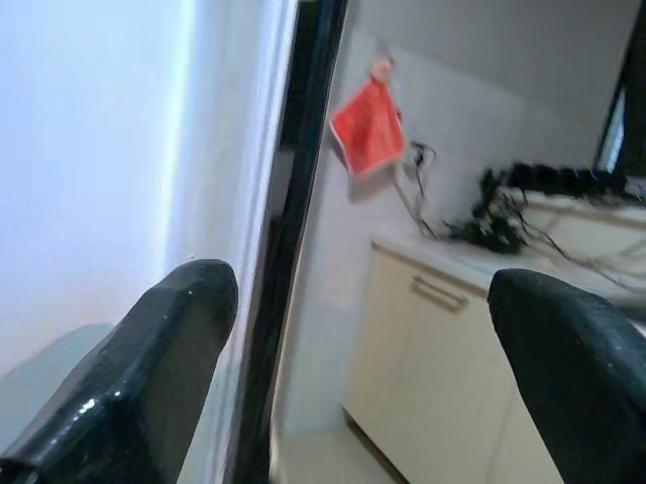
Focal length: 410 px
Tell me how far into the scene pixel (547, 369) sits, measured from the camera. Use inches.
3.1 inches
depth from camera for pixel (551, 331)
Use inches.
3.1 inches
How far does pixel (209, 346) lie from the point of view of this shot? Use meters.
0.084 meters
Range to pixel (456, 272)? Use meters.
0.898 meters
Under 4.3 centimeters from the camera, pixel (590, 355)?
nope
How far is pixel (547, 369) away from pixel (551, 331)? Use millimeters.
8 millimeters
